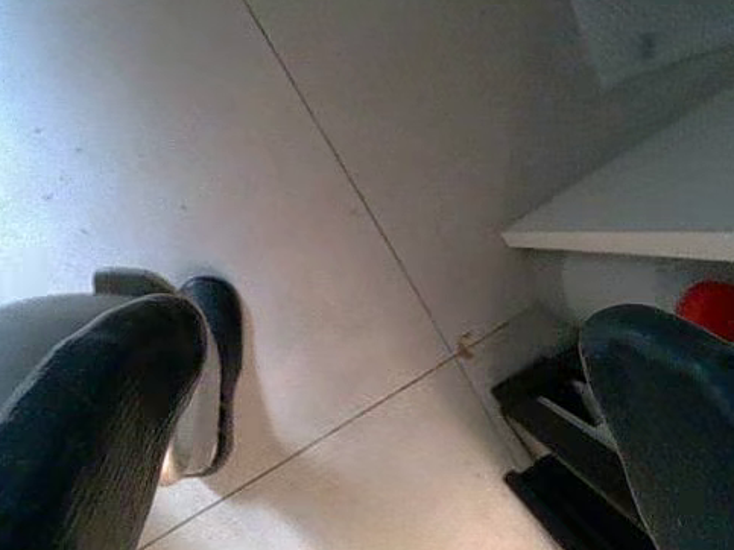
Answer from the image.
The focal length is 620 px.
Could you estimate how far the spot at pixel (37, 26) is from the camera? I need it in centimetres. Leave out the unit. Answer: 55.4
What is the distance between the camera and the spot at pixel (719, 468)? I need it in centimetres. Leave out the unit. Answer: 7.1
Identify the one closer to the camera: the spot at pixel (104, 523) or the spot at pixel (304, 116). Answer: spot at pixel (104, 523)
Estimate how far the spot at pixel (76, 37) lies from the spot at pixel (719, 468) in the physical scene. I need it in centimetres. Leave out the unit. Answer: 62.8
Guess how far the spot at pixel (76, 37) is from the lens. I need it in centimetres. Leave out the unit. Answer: 55.9
